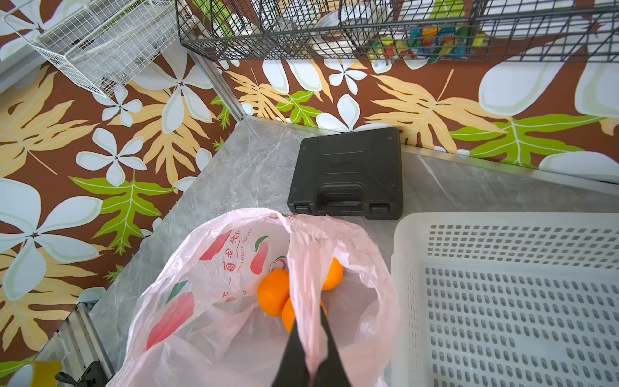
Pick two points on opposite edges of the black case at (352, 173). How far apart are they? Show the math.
Real size ≈ 22.5 cm
Edges: (294, 173), (401, 173)
Size in the image = 401 − 294 = 107 px
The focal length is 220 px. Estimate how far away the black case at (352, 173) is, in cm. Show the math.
Distance from the camera = focal length × real size ÷ size in the image = 220 × 22.5 ÷ 107 = 46.3 cm
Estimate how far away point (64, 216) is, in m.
0.54
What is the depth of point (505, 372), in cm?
28.1
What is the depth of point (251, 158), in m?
0.68
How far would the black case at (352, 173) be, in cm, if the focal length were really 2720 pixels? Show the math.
Distance from the camera = focal length × real size ÷ size in the image = 2720 × 22.5 ÷ 107 = 572.0 cm
